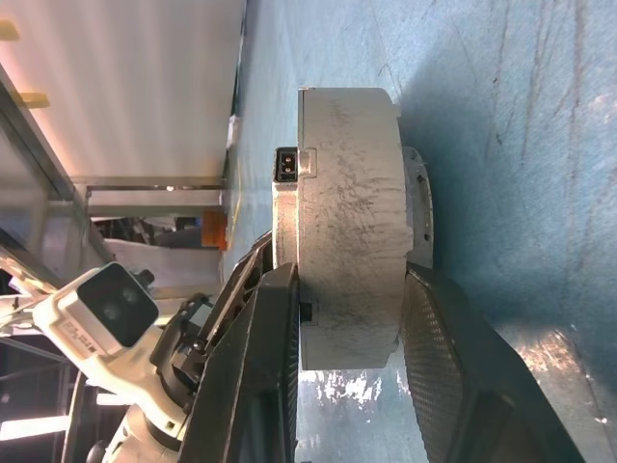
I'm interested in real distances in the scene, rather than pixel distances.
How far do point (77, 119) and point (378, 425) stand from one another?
0.839 metres

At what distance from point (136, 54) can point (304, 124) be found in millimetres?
688

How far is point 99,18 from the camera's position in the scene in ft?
1.942

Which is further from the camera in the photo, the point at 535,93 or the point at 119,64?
the point at 119,64

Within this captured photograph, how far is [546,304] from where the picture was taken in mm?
87

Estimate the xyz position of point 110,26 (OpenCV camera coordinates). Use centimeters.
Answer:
(-31.1, -33.0, 60.5)

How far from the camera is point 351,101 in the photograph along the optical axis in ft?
0.335

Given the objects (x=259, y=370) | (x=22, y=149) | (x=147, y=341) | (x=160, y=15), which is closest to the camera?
(x=259, y=370)

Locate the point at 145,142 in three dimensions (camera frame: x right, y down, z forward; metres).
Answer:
(-0.351, -0.198, 0.840)

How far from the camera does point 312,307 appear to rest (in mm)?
91

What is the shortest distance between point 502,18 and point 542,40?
1.6 cm

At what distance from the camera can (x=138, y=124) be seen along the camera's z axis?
0.801 m

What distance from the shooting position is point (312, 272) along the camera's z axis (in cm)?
8.8

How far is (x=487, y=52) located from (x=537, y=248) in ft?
0.185

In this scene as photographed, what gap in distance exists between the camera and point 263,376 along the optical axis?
0.200 ft

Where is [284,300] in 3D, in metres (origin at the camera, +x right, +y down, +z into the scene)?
(-0.004, 0.013, 0.074)

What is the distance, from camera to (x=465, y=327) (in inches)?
2.64

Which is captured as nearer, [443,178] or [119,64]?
[443,178]

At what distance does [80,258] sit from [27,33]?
1.614ft

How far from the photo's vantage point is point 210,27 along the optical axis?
615 mm

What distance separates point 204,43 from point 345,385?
24.49 inches

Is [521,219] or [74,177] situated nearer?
[521,219]

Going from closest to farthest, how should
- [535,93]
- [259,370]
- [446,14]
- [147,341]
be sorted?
[259,370], [535,93], [446,14], [147,341]
